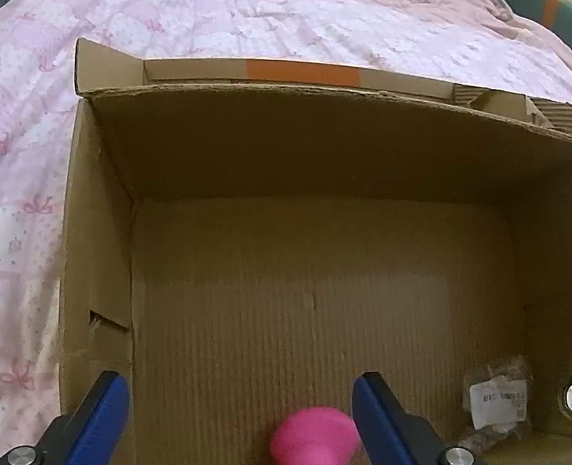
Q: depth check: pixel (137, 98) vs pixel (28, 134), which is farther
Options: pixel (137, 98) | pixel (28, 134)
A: pixel (28, 134)
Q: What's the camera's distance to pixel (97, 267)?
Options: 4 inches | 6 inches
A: 6 inches
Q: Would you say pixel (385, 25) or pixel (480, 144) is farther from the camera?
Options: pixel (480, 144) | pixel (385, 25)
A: pixel (385, 25)
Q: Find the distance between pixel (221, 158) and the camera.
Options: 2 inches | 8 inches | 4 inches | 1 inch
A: 8 inches
